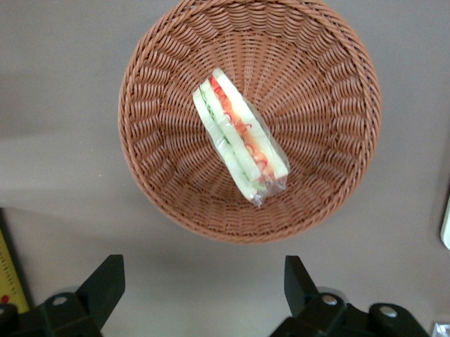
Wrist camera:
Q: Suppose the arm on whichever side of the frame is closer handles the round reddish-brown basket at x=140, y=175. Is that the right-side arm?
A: no
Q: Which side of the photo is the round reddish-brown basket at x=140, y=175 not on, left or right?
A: right
